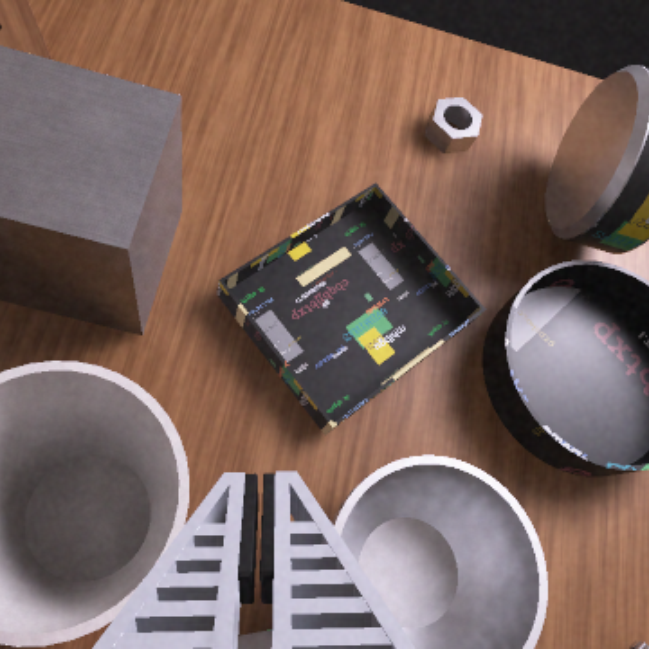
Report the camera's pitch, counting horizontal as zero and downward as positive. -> ~66°
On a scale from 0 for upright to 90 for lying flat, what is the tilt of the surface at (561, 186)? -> ~0°
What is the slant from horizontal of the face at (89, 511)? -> ~0°
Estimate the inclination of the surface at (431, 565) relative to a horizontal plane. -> ~0°
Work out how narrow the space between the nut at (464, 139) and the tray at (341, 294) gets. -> ~56 millimetres
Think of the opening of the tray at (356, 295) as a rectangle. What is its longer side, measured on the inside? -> ~92 millimetres
